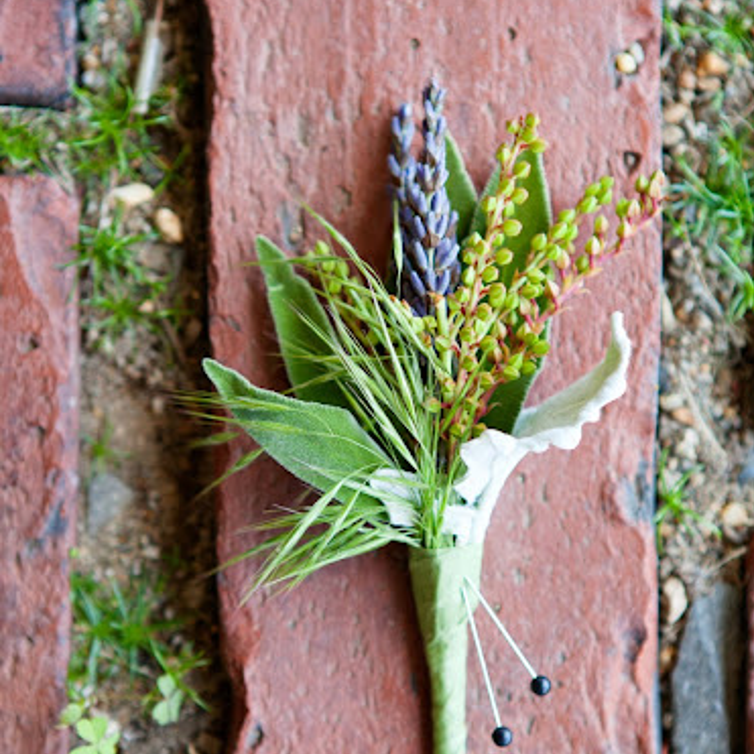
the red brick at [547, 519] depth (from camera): 37.1 cm
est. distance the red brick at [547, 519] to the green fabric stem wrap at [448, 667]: 3.7 cm
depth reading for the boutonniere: 34.4 cm
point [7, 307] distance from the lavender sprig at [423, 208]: 9.1 cm
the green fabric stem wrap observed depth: 36.1 cm
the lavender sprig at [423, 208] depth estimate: 34.6 cm
